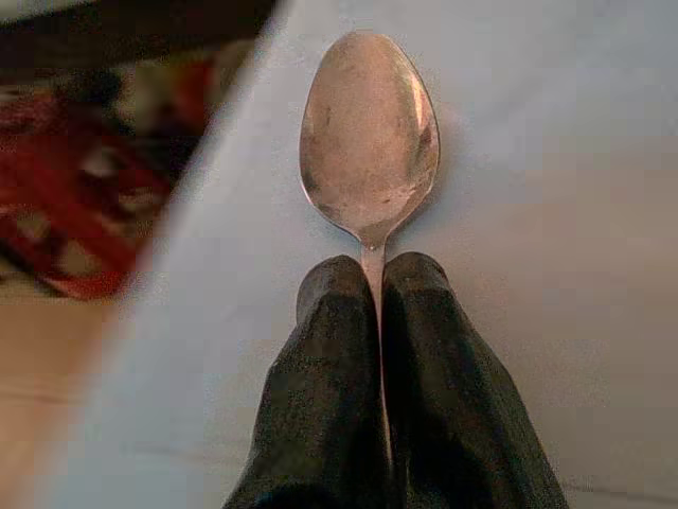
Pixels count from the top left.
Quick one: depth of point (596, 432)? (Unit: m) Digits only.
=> 0.086
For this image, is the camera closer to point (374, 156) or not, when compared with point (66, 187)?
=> Yes.
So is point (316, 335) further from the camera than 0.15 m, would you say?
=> No.
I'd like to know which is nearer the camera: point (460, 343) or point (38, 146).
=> point (460, 343)
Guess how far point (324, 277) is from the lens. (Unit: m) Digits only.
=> 0.086
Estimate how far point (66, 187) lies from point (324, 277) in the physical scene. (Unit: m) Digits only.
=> 0.980
